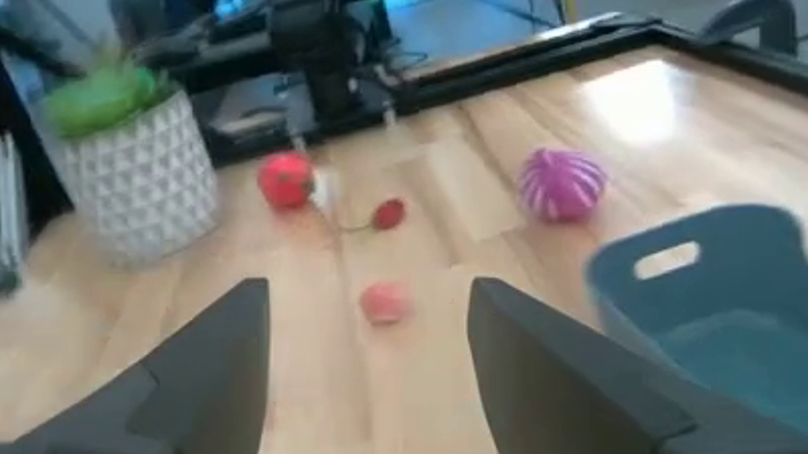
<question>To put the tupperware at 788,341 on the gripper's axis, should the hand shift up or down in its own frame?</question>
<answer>down</answer>
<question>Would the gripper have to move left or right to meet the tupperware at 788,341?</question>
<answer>right</answer>
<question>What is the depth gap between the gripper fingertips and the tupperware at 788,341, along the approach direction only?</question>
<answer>~163mm</answer>
